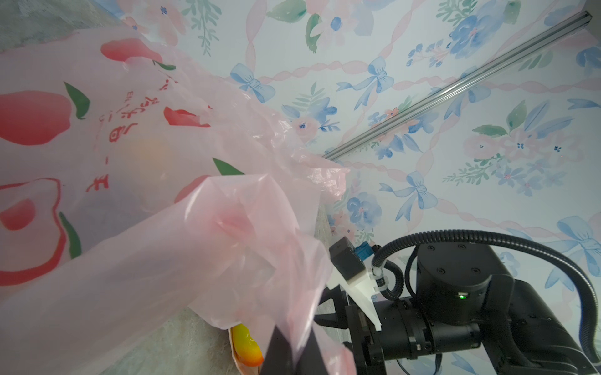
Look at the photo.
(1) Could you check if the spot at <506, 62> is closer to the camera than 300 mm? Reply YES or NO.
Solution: NO
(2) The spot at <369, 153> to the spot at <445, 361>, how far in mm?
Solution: 714 mm
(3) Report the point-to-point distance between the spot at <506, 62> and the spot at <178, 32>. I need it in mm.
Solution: 993 mm
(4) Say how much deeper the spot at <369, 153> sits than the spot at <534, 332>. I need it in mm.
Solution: 720 mm
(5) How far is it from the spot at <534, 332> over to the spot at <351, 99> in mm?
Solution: 691 mm
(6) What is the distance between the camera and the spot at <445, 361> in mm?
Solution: 640 mm
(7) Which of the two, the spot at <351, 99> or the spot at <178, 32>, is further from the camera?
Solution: The spot at <351, 99>
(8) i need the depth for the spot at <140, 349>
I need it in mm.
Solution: 248 mm
